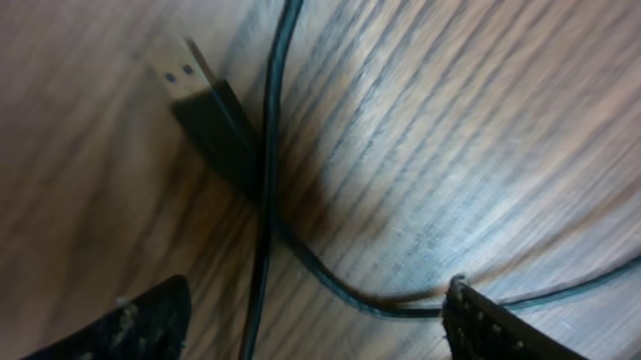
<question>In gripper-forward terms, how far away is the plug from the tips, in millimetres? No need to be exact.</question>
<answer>26 mm</answer>
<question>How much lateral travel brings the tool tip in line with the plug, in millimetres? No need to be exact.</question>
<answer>33 mm left</answer>
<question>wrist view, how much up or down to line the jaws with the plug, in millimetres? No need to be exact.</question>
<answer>48 mm up</answer>
